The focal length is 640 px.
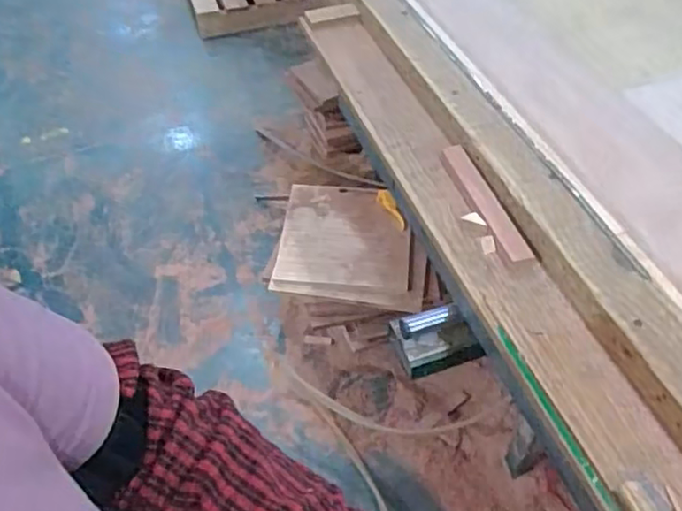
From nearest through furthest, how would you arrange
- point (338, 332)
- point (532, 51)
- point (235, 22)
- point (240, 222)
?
point (532, 51)
point (338, 332)
point (240, 222)
point (235, 22)

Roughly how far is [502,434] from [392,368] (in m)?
0.302

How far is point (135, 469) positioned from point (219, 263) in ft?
4.890

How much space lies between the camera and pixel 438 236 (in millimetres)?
845

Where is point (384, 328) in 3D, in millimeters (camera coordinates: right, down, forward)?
(106, 179, 1575)

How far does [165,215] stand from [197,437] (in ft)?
5.359

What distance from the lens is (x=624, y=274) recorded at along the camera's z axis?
754 mm

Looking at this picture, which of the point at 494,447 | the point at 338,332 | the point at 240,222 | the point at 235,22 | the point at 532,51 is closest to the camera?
the point at 532,51

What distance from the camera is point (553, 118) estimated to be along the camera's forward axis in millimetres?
1156

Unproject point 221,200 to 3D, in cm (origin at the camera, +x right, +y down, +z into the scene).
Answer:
(-36.4, -16.9, 196.9)

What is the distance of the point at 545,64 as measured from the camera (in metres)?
1.287

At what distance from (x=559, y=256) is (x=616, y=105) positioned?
1.526 ft

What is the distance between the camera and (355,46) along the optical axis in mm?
1171

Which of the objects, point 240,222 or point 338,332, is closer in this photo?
point 338,332

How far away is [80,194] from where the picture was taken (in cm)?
192.7

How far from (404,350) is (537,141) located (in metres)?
0.358

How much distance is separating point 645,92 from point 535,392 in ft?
2.213

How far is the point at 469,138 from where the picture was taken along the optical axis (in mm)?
938

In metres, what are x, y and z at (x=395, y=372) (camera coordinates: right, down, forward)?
(0.136, 0.290, 1.591)

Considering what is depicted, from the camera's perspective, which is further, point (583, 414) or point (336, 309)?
point (336, 309)

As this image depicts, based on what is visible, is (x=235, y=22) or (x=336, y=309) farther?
(x=235, y=22)

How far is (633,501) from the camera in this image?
0.595m

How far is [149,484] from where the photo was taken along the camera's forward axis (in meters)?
0.356
